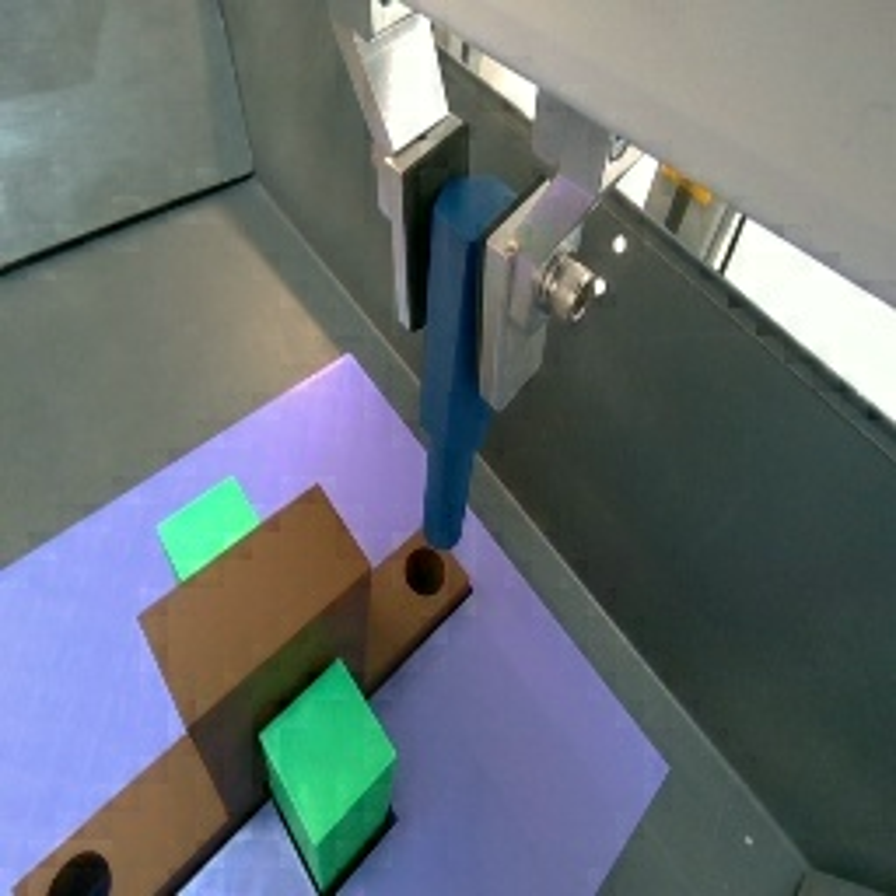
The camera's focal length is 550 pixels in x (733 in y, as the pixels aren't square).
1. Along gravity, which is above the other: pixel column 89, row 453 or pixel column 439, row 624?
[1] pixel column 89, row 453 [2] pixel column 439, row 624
2
